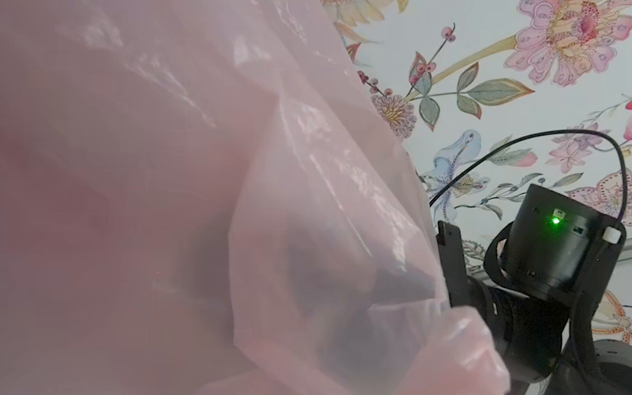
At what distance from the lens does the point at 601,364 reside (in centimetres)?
21.6

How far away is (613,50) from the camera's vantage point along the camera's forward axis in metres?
0.44

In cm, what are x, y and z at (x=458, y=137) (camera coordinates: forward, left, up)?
(59.4, -21.0, 8.3)

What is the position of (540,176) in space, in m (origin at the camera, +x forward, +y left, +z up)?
(0.626, -0.367, 0.034)

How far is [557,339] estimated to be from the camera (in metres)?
0.24

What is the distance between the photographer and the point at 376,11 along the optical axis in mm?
468

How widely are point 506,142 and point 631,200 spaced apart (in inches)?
10.74

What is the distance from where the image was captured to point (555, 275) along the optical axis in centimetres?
23.2

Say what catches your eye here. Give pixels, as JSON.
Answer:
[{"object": "pale pink plastic bag", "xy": [55, 162]}]

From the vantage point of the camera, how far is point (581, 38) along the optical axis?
440 millimetres

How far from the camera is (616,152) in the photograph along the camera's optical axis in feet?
1.81

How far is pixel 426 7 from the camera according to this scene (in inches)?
17.91
